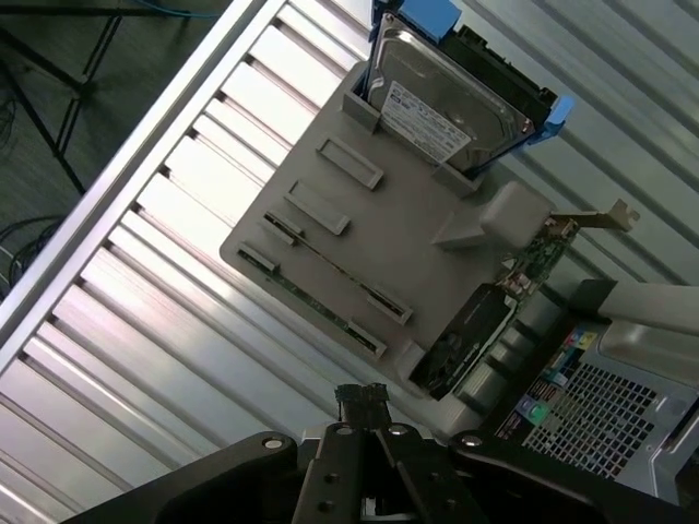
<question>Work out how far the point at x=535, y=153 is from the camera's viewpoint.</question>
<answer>37.9 cm</answer>
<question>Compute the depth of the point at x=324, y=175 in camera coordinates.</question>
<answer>36.1 cm</answer>
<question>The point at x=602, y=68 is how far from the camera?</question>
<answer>38.2 cm</answer>
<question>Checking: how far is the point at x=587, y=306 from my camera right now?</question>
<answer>34.0 cm</answer>
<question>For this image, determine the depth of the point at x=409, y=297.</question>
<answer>36.4 cm</answer>
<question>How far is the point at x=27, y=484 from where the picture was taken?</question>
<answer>36.8 cm</answer>
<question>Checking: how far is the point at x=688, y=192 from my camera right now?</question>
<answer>38.7 cm</answer>
